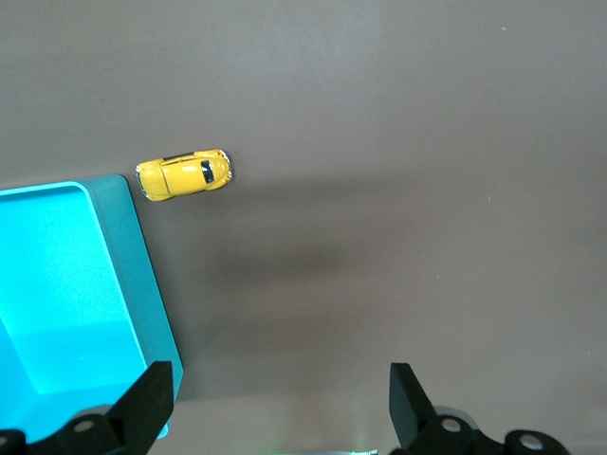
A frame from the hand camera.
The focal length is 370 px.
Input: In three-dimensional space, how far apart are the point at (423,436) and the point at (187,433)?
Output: ~23.2 in.
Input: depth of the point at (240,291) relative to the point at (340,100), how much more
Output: ~3.0 in.
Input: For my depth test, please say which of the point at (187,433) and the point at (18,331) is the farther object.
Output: The point at (187,433).
